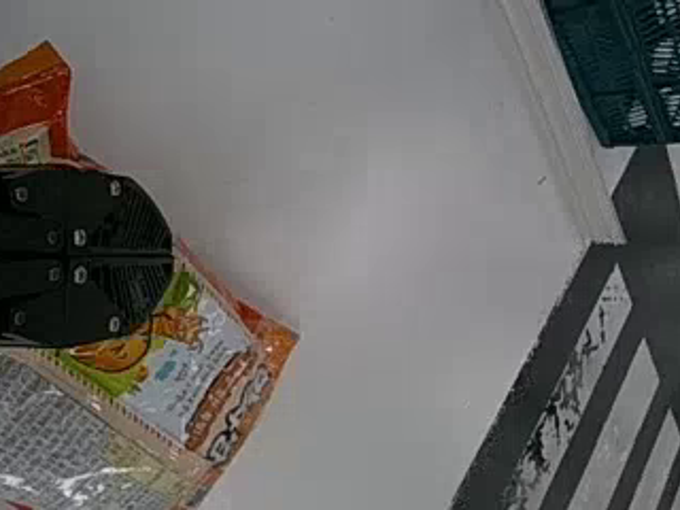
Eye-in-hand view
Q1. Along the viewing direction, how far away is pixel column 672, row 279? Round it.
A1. approximately 3.2 m

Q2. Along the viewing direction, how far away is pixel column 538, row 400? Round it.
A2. approximately 2.2 m

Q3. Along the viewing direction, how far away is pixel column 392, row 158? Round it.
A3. approximately 0.4 m

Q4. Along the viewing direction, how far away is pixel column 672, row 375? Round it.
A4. approximately 3.4 m

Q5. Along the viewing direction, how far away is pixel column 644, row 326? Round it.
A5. approximately 2.9 m

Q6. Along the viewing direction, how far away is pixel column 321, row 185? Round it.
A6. approximately 0.3 m

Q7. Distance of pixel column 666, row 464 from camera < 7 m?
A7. yes

